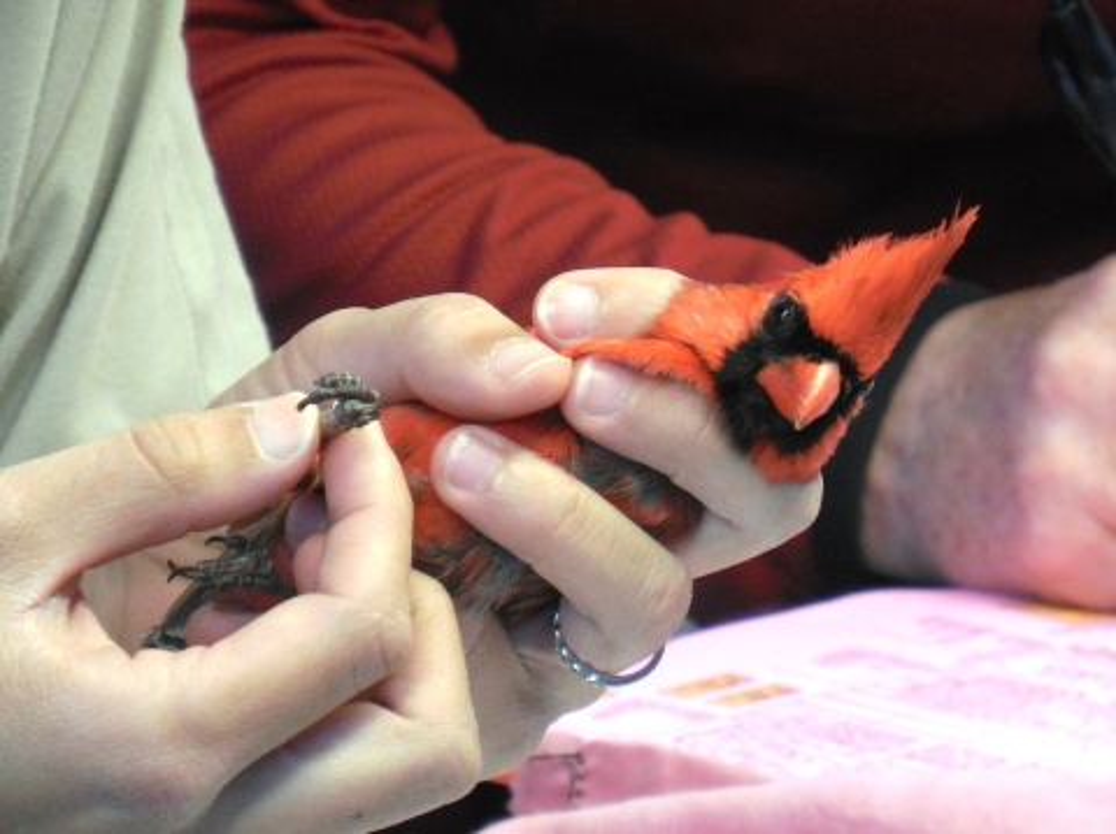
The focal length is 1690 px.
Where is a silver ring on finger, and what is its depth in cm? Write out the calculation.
Location: (591, 670)
Edges: (554, 642), (642, 679)
Size in pixels = √((642 − 554)² + (679 − 642)²) = 95 px
Physical size ≈ 1.7 cm
Depth = focal length × physical size / size in pixels = 1690 × 1.7 / 95 = 30.2 cm
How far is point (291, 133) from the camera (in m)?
0.401
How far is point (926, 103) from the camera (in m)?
0.449
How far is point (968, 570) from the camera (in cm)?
39.1
